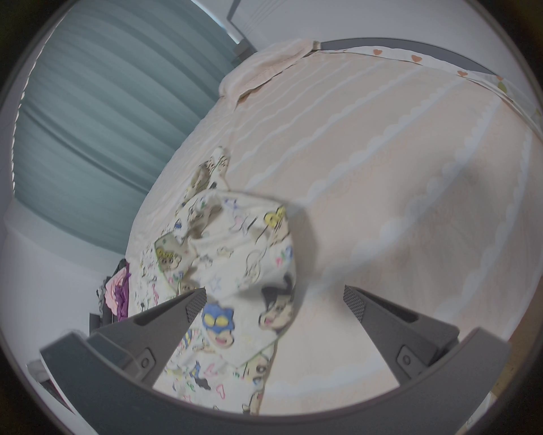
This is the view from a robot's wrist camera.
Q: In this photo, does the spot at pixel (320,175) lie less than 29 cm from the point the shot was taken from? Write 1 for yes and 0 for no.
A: 1
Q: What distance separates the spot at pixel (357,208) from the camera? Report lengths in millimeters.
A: Around 118 mm.
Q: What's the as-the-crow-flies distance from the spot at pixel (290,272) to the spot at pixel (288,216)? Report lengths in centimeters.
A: The distance is about 6.3 cm.
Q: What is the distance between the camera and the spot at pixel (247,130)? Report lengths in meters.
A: Approximately 0.307 m.
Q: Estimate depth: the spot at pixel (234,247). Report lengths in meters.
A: It's roughly 0.171 m from the lens.
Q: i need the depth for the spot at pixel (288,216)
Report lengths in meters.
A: About 0.156 m.
